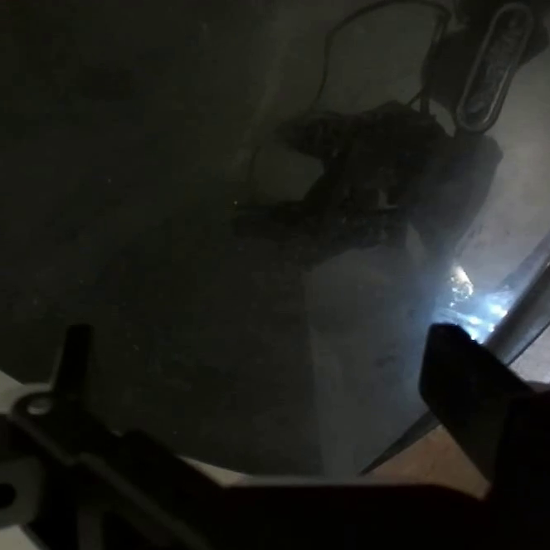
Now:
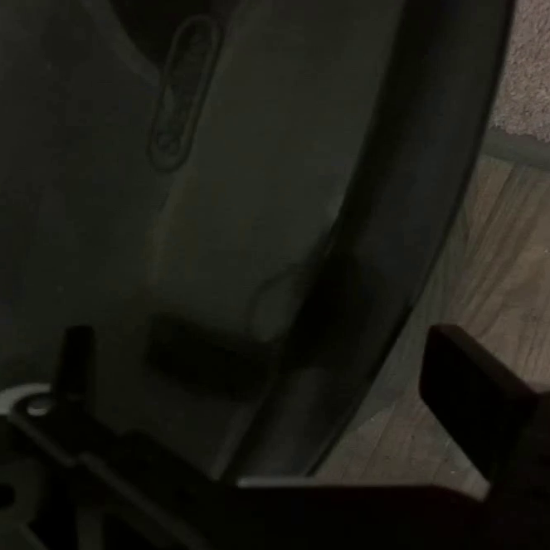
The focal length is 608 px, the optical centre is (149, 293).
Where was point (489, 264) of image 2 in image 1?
hidden
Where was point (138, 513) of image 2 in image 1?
on the gripper
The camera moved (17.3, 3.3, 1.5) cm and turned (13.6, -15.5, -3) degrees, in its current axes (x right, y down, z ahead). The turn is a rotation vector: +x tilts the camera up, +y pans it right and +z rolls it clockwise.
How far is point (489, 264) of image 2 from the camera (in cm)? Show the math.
In image 1: hidden, so can't triangulate
Depth by eye ≈ 69.9 cm
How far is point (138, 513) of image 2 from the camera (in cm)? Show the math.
In image 1: it moves with the camera, so can't triangulate
Depth by eye ≈ 8.4 cm
